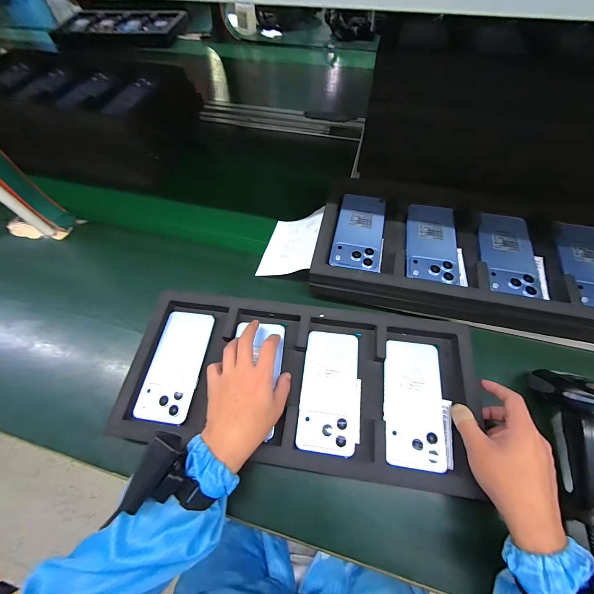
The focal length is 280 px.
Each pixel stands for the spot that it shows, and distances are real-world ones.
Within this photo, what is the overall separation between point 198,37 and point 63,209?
0.861m

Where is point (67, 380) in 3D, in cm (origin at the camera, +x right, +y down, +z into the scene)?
(-34.4, 12.5, 42.3)

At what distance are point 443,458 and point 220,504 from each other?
272 mm

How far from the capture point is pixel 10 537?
971 millimetres

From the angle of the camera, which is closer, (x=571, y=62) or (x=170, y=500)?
(x=170, y=500)

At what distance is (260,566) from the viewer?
41.4cm

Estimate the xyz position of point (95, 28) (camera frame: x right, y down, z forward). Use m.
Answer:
(-0.754, -1.005, 1.058)

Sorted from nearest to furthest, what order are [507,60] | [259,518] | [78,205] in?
[259,518] → [507,60] → [78,205]

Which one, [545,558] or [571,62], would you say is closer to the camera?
[545,558]

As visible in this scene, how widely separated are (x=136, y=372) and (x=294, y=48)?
46.45 inches

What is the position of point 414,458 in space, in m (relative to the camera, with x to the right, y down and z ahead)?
(0.144, 0.199, 0.347)

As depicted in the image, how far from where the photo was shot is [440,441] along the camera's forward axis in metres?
0.354

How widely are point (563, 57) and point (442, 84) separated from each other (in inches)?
5.66

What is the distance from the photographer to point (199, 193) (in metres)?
0.646

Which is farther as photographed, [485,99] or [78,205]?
[78,205]

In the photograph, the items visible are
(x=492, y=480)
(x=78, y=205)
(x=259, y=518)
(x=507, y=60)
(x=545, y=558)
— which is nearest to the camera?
(x=545, y=558)

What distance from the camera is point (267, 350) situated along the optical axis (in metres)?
0.365

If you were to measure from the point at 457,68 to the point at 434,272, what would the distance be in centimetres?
31.6

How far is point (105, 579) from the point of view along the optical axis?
0.851 ft

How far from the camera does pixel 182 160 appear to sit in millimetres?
615

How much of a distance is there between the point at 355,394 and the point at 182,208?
0.534 meters

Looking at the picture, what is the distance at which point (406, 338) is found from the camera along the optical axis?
427 millimetres

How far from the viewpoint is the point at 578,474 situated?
12.58 inches
